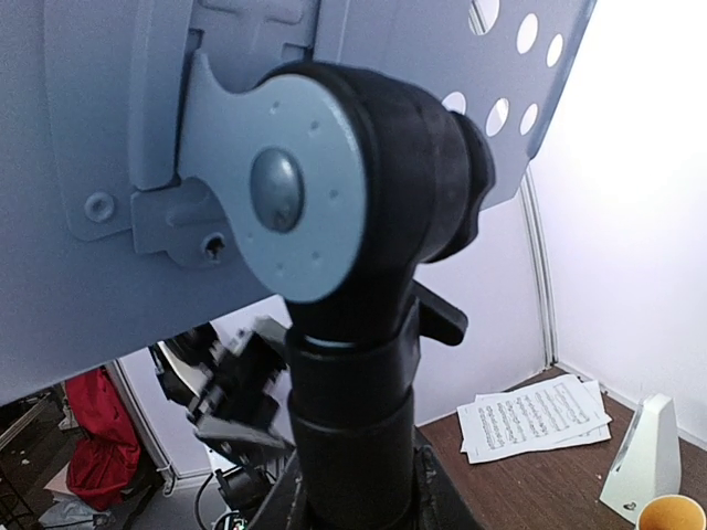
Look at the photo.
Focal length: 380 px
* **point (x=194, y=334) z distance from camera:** 25.7 centimeters
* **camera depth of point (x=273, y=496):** 7.1 centimeters
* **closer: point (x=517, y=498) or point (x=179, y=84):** point (x=179, y=84)
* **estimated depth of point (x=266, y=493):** 6.9 centimeters
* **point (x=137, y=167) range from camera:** 6.6 centimeters
